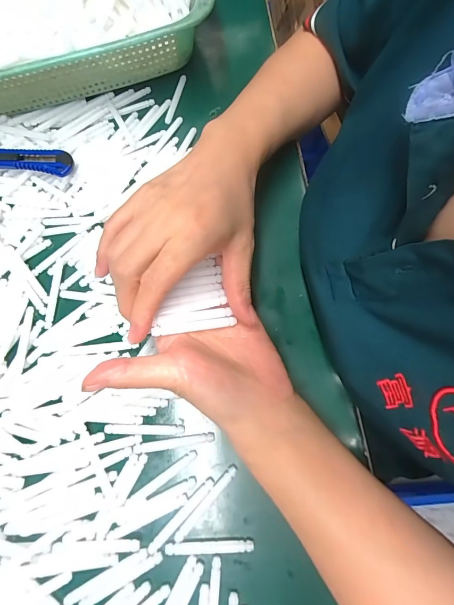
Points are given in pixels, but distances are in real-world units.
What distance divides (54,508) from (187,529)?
0.09 meters

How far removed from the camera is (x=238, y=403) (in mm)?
223

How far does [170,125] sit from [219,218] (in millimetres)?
161

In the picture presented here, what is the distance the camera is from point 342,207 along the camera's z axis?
0.24 metres

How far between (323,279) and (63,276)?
0.21 m

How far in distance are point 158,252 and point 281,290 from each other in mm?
125

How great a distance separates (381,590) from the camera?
0.752 ft

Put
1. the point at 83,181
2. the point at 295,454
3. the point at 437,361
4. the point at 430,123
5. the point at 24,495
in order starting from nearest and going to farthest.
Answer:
the point at 430,123 → the point at 437,361 → the point at 295,454 → the point at 24,495 → the point at 83,181

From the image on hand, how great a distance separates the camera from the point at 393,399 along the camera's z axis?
224 millimetres

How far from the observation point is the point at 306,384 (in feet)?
0.98

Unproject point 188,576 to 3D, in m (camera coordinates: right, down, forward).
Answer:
(-0.027, 0.170, 0.274)

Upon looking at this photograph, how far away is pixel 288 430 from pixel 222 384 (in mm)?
50

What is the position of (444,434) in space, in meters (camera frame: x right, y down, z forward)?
(0.106, 0.060, 0.203)

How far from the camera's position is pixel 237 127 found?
0.24 metres

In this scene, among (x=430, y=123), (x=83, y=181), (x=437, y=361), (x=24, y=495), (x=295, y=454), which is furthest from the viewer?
(x=83, y=181)

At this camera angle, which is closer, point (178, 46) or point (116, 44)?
point (116, 44)

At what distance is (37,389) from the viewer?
10.94 inches

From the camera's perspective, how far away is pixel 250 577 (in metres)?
0.28

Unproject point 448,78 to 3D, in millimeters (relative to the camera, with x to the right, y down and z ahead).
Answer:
(99, -102, 152)

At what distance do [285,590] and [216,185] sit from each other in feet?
0.88

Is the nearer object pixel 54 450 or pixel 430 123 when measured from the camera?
pixel 430 123

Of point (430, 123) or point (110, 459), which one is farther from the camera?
point (110, 459)

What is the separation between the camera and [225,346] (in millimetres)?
250
